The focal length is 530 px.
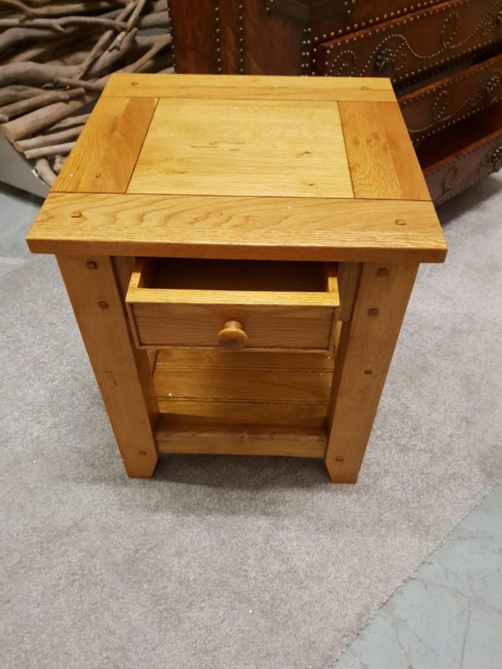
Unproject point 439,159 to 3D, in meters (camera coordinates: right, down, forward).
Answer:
(0.52, -0.48, 1.46)

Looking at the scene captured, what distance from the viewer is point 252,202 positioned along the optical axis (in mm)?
672

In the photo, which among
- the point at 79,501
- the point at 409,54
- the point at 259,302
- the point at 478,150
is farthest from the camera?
the point at 478,150

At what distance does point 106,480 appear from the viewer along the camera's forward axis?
101 centimetres

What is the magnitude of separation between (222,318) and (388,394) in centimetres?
64

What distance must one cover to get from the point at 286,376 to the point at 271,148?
44 cm

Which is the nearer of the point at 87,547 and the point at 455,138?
the point at 87,547

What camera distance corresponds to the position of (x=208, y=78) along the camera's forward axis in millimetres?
915

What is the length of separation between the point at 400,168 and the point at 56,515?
82 cm

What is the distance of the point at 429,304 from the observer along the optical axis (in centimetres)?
139

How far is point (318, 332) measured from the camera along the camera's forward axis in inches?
25.8

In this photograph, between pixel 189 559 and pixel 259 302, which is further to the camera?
pixel 189 559

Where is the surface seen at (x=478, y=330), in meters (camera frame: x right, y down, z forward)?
(0.57, -0.01, 1.32)

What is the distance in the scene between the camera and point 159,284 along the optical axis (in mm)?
741

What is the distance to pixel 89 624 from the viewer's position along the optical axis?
2.72 feet

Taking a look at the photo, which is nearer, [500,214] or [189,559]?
[189,559]

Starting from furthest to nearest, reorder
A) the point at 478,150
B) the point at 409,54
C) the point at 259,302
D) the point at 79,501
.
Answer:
the point at 478,150, the point at 409,54, the point at 79,501, the point at 259,302

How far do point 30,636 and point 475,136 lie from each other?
5.34ft

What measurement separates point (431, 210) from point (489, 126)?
1.15 meters

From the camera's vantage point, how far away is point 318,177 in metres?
0.72

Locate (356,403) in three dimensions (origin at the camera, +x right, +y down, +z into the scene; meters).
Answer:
(0.17, 0.11, 0.85)

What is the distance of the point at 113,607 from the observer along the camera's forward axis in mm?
847

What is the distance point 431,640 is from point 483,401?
0.52m
